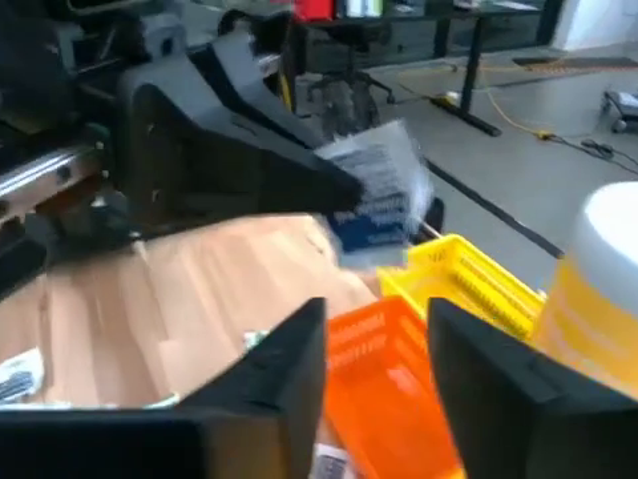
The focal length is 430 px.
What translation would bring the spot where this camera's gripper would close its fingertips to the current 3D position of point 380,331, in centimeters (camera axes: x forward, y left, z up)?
(29.0, -4.2, -6.7)

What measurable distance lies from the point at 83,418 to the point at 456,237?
0.47 meters

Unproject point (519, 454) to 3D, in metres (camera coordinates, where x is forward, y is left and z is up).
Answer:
(0.063, -0.030, -0.033)

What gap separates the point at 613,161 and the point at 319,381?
336.8 cm

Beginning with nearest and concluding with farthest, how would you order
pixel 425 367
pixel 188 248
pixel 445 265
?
1. pixel 425 367
2. pixel 445 265
3. pixel 188 248

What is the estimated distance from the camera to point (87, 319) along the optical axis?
0.44 m

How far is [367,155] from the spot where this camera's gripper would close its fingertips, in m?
0.05

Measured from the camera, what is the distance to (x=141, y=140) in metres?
0.14

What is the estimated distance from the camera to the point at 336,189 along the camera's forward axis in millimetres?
140

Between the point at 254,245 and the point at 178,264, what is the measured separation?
0.09 metres

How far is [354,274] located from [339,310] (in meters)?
0.07

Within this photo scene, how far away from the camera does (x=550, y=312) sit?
0.831ft

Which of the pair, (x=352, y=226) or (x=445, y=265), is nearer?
(x=352, y=226)

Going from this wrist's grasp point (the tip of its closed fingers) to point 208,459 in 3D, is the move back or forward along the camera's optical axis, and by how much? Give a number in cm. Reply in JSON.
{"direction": "back", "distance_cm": 7.0}

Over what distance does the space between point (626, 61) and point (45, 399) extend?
561.1cm

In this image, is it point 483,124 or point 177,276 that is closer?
point 177,276

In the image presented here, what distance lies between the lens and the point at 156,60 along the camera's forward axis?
0.13 meters

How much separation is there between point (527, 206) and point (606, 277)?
2.33m

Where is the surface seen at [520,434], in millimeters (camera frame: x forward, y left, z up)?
(63, -30, -29)

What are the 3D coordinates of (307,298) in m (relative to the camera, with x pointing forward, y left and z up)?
(0.468, 0.011, -0.064)

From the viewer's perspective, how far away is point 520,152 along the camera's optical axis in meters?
2.85

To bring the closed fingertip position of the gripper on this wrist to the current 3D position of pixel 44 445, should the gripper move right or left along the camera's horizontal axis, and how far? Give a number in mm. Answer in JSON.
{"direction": "left", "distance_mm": 39}

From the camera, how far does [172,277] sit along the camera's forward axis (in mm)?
493

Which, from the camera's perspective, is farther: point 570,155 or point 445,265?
point 570,155

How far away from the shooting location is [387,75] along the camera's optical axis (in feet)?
13.54

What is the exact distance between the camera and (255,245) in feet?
1.78

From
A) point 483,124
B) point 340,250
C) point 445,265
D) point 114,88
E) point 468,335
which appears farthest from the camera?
point 483,124
